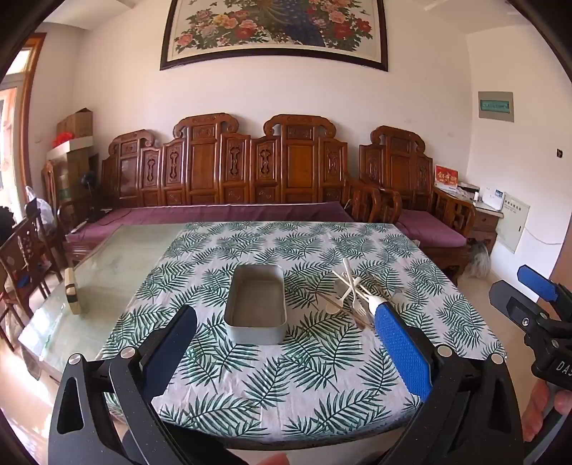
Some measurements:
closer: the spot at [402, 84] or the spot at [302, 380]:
The spot at [302, 380]
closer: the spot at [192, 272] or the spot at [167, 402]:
The spot at [167, 402]
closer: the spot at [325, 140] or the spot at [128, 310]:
The spot at [128, 310]
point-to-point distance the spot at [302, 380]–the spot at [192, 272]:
43.4 cm
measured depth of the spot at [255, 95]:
132.3 cm
